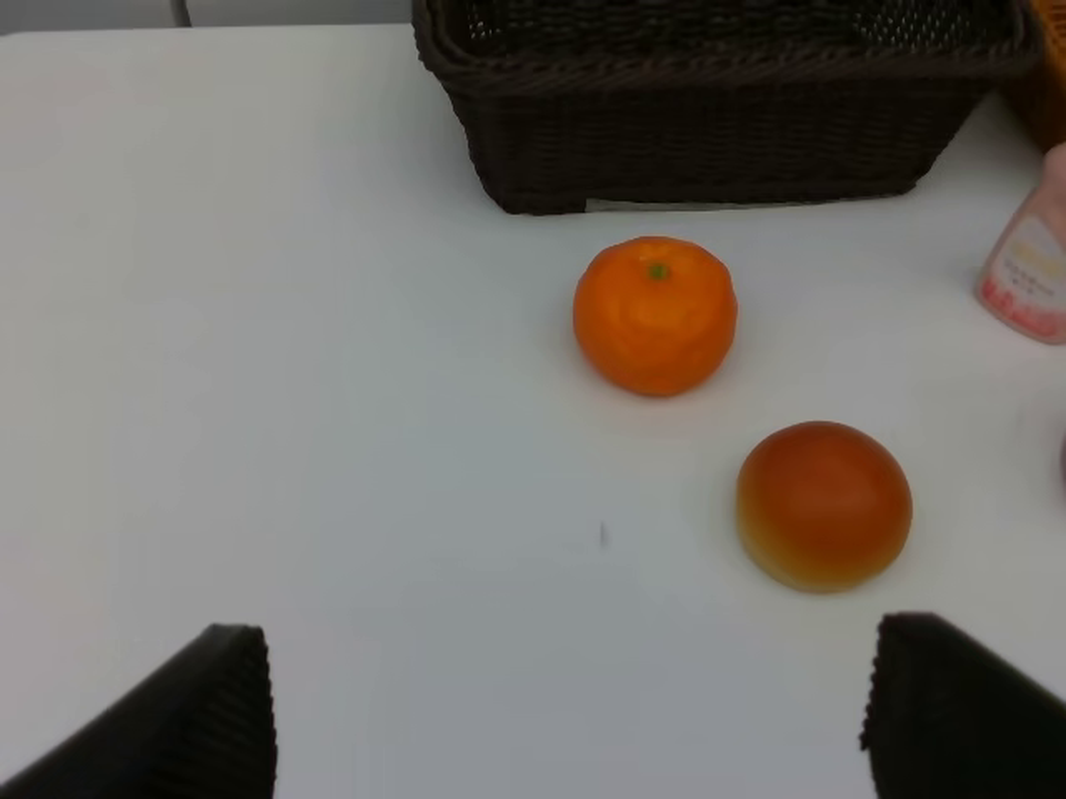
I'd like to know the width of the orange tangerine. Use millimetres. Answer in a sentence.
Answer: The physical width of the orange tangerine comes out to 68 mm.
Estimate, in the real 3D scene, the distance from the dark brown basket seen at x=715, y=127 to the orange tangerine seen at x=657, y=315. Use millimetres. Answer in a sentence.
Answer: The real-world distance between the dark brown basket and the orange tangerine is approximately 105 mm.
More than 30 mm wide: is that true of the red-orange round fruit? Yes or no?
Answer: Yes
